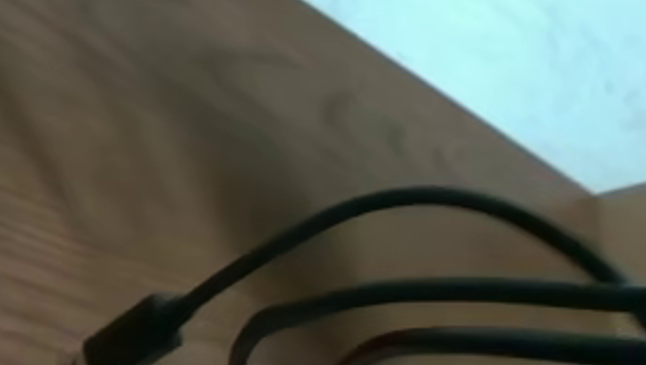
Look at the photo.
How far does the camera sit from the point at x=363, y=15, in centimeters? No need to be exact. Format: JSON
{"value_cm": 66}
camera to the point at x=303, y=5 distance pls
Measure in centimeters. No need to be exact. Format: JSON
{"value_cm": 64}
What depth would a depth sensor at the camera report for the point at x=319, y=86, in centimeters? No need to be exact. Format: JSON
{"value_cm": 63}
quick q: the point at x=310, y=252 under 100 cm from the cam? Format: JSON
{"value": true}
